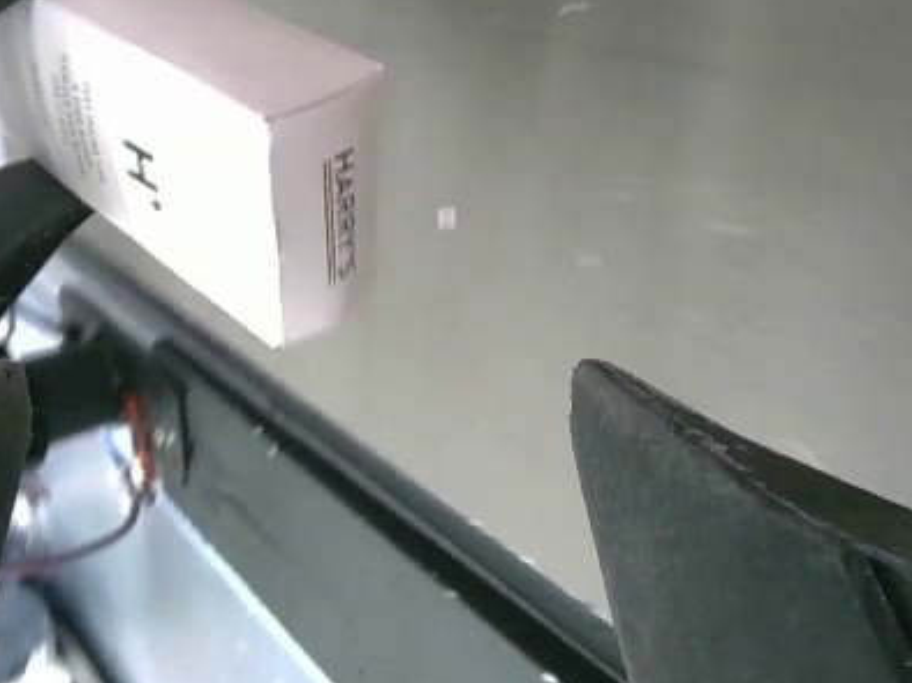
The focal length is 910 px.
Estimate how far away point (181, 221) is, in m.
0.20
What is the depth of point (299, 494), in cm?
45.6
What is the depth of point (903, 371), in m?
0.20
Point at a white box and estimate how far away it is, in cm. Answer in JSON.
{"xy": [211, 126], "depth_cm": 17.7}
